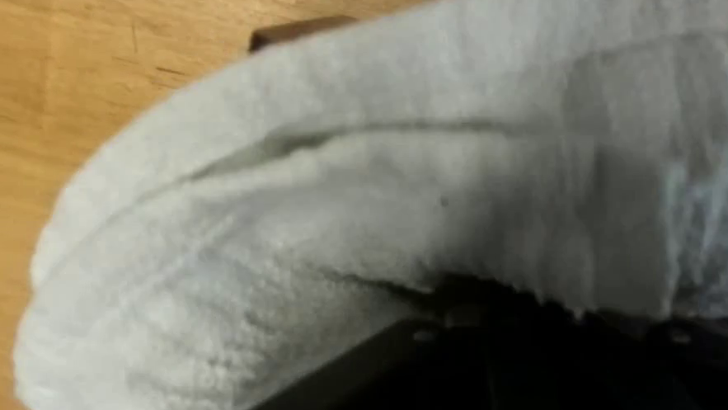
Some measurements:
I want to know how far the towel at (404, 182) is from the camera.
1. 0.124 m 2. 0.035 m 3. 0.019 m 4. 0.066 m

1

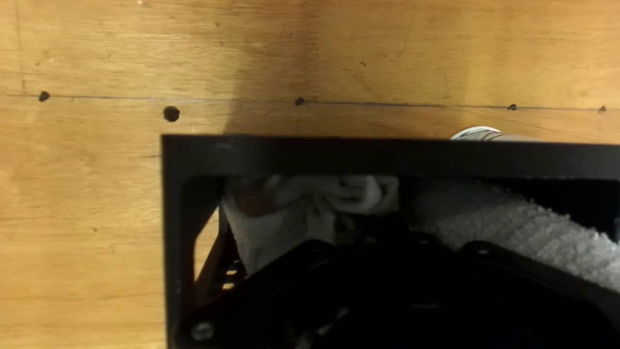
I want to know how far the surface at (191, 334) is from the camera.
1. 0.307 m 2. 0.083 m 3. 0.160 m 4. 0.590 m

2

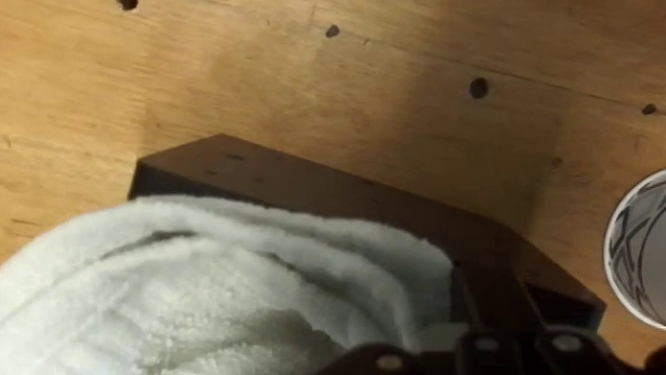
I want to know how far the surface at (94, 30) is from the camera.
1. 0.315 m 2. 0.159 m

1

